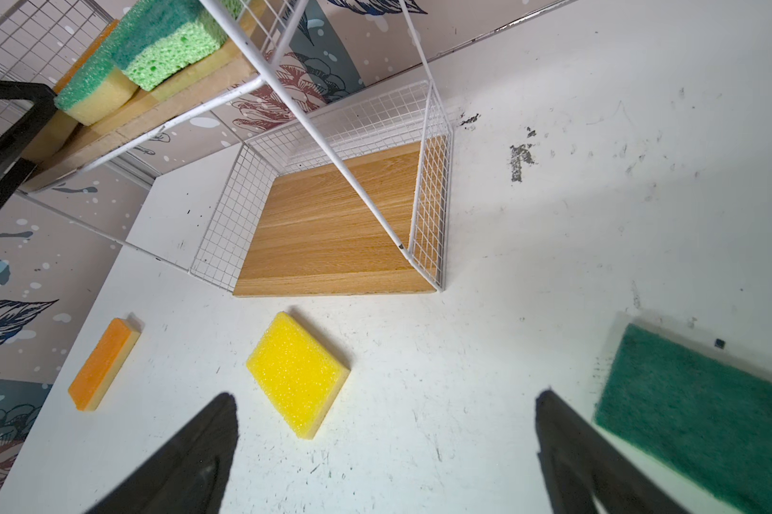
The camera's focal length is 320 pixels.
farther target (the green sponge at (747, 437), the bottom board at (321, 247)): the bottom board
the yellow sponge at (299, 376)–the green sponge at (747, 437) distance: 32.7 cm
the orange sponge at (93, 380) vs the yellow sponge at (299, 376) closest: the yellow sponge
